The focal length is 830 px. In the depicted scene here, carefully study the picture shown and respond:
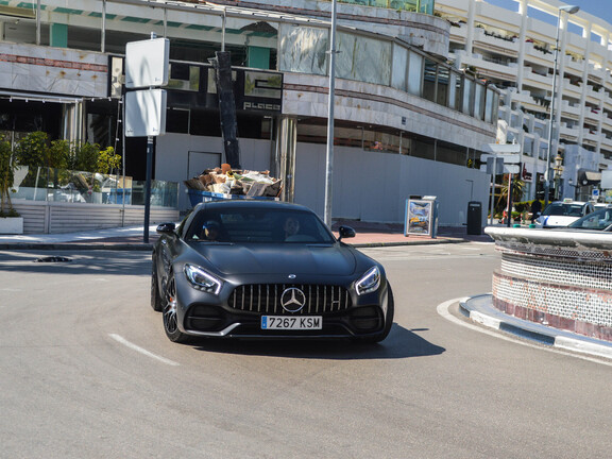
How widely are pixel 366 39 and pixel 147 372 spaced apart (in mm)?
32214

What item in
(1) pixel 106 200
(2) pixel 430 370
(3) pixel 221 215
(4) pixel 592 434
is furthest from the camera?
(1) pixel 106 200

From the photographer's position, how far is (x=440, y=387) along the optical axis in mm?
6413

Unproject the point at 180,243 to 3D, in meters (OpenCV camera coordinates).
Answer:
(-1.29, 0.15, 8.48)

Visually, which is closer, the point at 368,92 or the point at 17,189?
the point at 17,189

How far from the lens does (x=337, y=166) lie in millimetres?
39004

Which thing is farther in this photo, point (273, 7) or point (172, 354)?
point (273, 7)

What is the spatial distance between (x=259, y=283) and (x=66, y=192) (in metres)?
18.1

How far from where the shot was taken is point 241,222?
28.5ft

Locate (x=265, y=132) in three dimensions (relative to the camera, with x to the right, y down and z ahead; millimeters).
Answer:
(-1858, -4415, 37714)

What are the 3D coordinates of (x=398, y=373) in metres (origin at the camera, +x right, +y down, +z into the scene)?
(0.77, 1.19, 6.85)

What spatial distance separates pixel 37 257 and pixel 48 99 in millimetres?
13762

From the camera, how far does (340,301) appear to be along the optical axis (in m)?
7.34

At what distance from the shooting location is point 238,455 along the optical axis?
14.7 feet

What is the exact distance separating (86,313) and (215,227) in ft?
6.81

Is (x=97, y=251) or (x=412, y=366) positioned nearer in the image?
(x=412, y=366)

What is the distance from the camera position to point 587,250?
29.2 ft

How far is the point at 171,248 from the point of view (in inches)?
340

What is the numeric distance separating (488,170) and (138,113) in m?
15.4

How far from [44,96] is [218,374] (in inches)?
1025

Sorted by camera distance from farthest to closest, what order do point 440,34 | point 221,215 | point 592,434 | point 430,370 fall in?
point 440,34
point 221,215
point 430,370
point 592,434

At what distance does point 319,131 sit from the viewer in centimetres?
3822

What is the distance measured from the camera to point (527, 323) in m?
9.65
